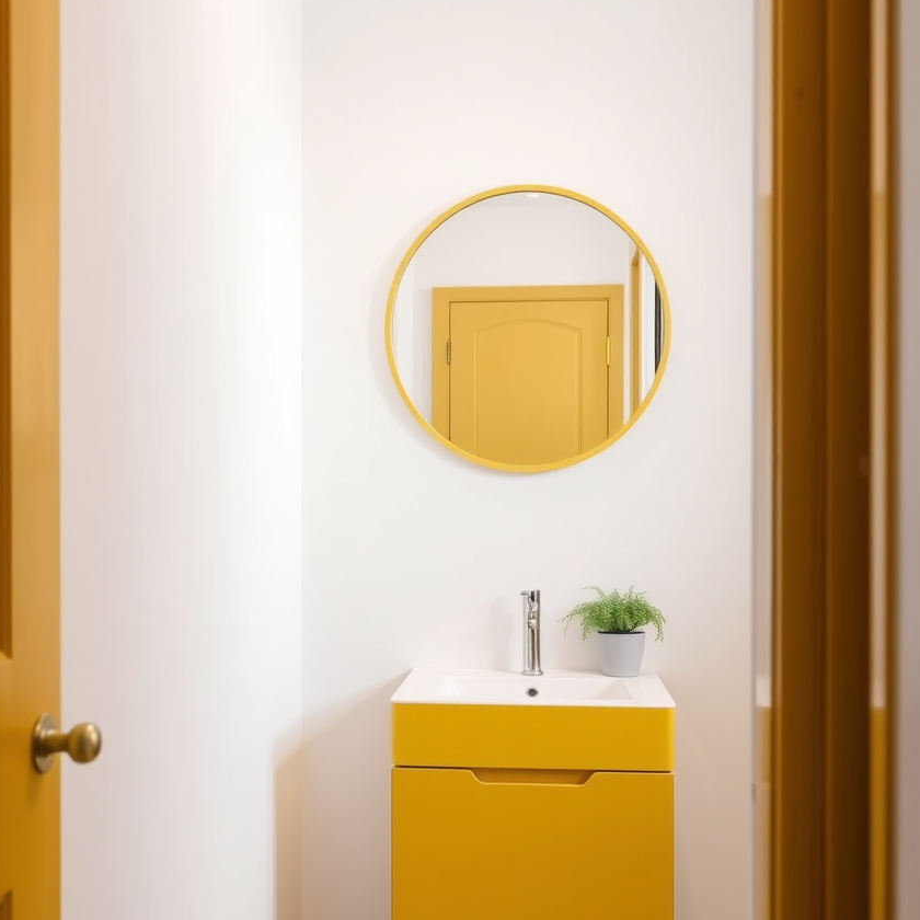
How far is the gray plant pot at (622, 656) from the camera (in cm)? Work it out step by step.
Edges: (596, 640), (645, 640)
Actual size ≈ 10.8 cm
Size in the image = 645 − 596 = 49 px
Focal length ≈ 1240 px
Depth = focal length × actual size ÷ size in the image = 1240 × 10.8 ÷ 49 = 273.3 cm
